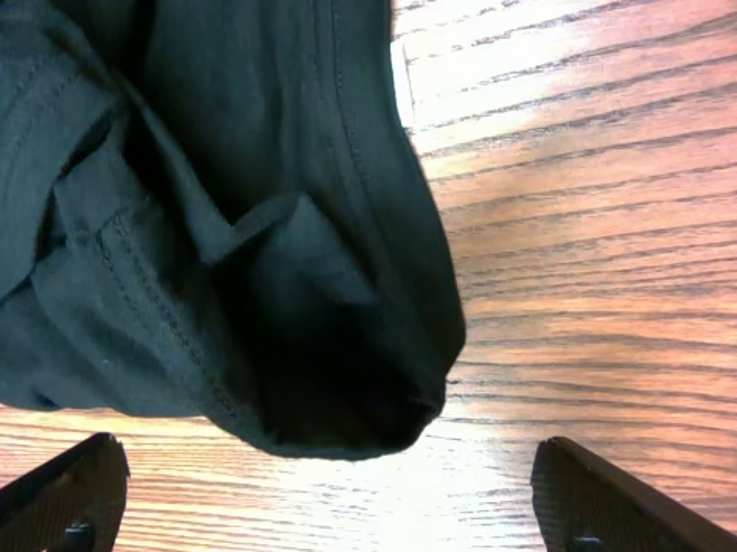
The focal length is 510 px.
Q: depth of the black garment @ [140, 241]
Tell me briefly.
A: Its depth is about 146 millimetres.
Q: Checking alignment with the black garment: does the arm go left or right? Tell me briefly.
A: Left, as far as I can tell.
Q: Am I supposed to move up or down in my camera frame to point at the black garment? Tell me briefly.
A: Direction: up.
